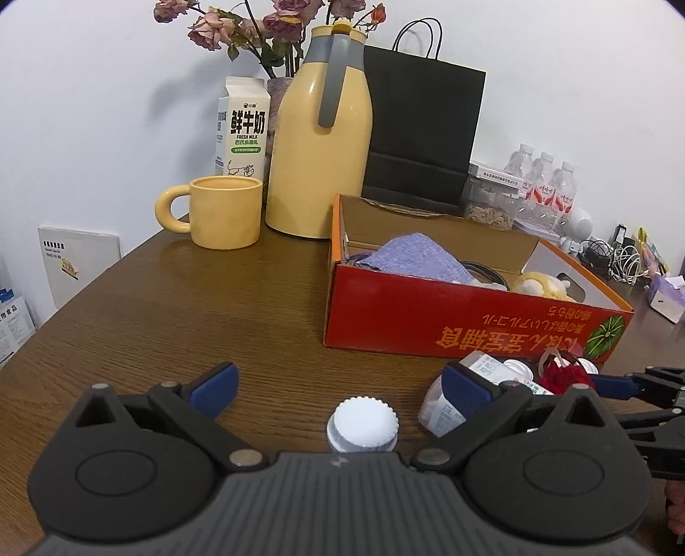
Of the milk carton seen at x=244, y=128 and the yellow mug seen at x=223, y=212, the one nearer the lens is the yellow mug.
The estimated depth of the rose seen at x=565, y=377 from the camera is 0.196 m.
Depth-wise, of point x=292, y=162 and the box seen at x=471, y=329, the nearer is the box seen at x=471, y=329.
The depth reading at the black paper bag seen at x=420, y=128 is 0.500 m.
